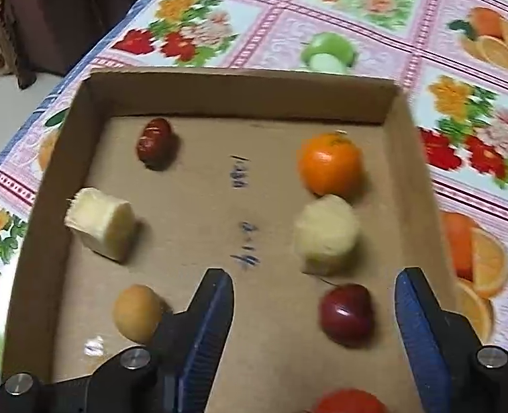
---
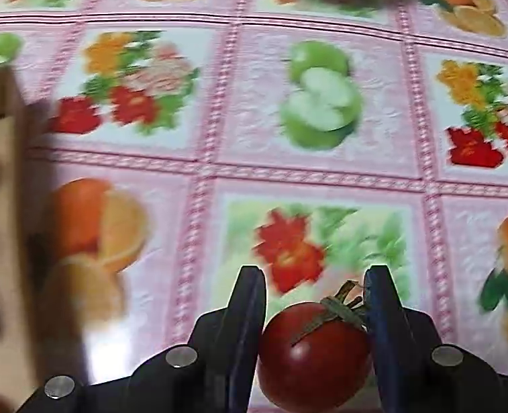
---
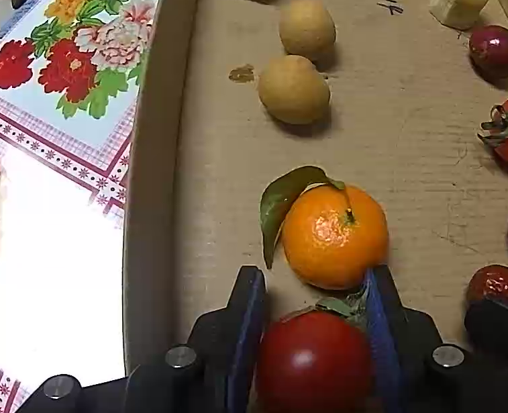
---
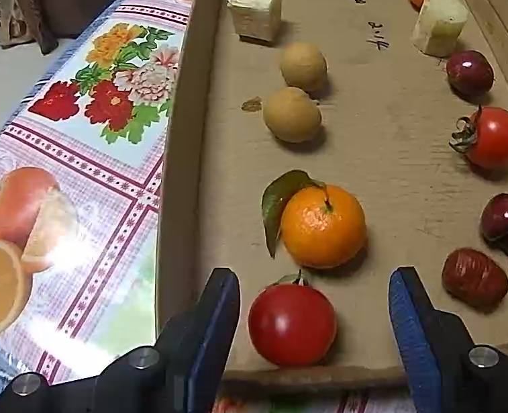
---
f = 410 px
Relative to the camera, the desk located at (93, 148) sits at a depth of 212 millimetres.
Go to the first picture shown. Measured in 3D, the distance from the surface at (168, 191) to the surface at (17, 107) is 1433 millimetres.
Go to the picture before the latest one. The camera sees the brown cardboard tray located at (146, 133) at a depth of 128 millimetres.
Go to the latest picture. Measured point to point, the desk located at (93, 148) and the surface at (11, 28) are 1648 millimetres apart.
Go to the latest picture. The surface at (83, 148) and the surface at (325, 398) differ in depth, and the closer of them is the surface at (325, 398).
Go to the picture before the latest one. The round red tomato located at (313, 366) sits 102 millimetres from the camera.
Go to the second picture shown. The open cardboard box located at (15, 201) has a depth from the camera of 174 millimetres.
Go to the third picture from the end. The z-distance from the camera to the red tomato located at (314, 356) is 99 millimetres.
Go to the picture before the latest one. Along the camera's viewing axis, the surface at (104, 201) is 154 millimetres out.
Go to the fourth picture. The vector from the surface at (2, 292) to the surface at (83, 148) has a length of 88 millimetres.
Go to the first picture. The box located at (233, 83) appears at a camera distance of 246 millimetres.
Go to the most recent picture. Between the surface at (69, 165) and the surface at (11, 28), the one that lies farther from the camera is the surface at (11, 28).
